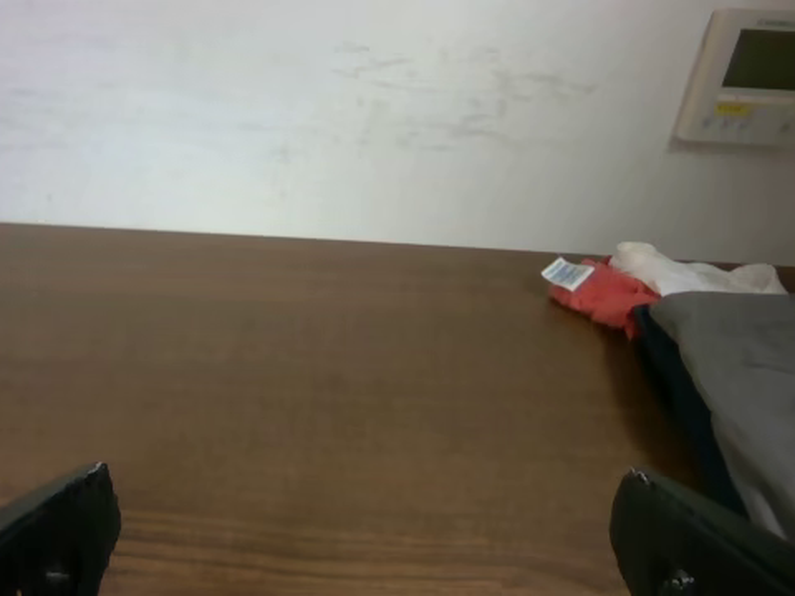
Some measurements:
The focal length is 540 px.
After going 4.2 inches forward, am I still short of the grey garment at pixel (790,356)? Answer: Yep
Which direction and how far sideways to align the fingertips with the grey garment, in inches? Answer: 11.5 to the right
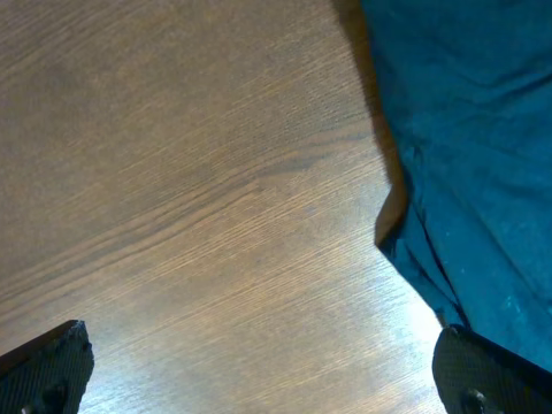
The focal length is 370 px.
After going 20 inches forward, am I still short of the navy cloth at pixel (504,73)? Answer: Nope
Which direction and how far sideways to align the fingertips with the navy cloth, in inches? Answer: 6.7 to the right
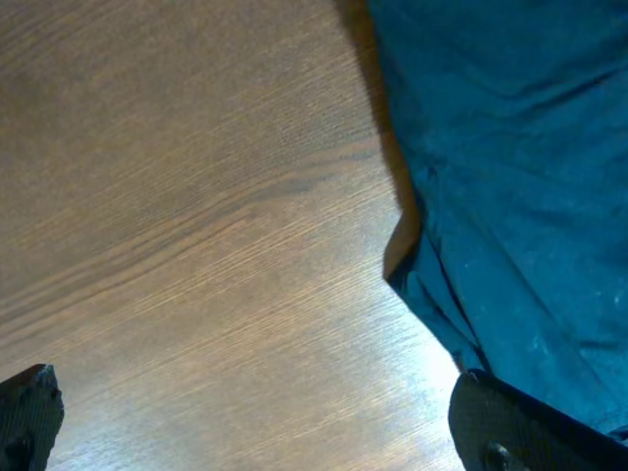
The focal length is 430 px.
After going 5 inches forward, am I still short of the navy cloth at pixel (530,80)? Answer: Yep
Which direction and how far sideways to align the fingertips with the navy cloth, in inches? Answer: 6.7 to the right
